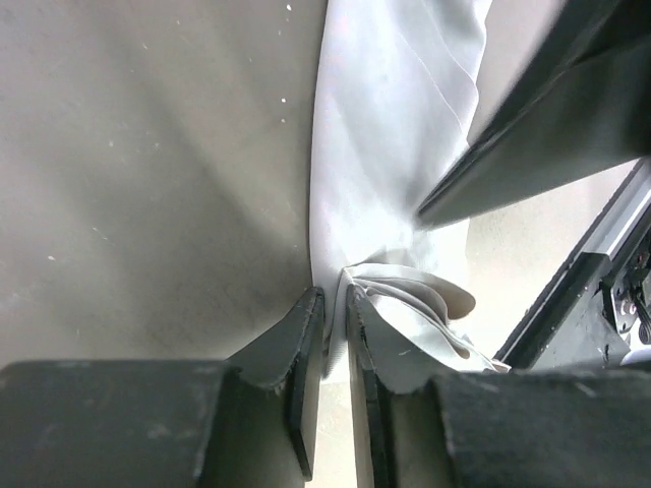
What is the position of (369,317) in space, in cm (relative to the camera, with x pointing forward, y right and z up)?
(10.8, 1.1, -2.0)

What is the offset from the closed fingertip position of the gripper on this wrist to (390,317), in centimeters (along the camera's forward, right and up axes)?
(1.2, 2.3, -1.0)

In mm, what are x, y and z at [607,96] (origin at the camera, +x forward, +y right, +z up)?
(107, 75, 41)

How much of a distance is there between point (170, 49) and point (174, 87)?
1.0 centimetres

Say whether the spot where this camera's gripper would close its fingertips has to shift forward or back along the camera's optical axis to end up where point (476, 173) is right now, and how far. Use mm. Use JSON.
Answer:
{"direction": "back", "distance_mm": 18}

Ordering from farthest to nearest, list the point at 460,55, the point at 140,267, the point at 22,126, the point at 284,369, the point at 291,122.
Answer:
the point at 460,55, the point at 291,122, the point at 140,267, the point at 22,126, the point at 284,369

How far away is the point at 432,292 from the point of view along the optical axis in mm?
165

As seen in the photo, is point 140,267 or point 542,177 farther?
point 542,177

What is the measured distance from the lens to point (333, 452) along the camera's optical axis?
172 millimetres

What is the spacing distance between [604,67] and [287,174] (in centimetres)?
9.5

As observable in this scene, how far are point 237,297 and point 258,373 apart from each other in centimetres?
6.6

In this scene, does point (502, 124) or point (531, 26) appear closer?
point (502, 124)

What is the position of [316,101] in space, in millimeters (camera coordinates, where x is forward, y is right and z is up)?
(138, -5, 50)

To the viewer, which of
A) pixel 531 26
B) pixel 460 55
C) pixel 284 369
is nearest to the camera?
pixel 284 369

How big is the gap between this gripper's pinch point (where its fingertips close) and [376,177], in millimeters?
49

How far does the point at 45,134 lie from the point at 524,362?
28.3cm

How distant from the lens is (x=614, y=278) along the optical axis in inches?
11.99

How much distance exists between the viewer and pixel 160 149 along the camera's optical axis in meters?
0.113

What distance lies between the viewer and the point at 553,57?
103 mm

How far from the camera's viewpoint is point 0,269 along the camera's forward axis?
0.317 ft

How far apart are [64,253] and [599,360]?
1.202 feet

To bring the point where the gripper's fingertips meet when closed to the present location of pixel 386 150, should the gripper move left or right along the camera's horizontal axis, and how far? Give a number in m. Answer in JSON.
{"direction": "right", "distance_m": 0.021}

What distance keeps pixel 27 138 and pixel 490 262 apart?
0.207 m

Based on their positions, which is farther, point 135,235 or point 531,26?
point 531,26

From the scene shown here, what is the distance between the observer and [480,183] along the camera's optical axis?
0.136 m

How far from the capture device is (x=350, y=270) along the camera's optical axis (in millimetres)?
154

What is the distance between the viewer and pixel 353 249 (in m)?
0.154
